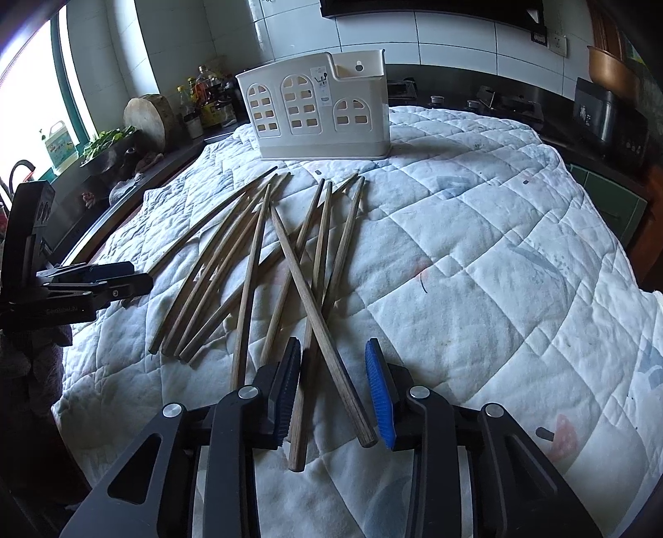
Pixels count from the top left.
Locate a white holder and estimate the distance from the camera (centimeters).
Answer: <319, 123>, 26.5 centimetres
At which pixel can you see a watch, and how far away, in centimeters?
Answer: There isn't a watch in this view.
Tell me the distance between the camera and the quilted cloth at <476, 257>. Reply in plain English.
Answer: Somewhere near 16.1 centimetres.
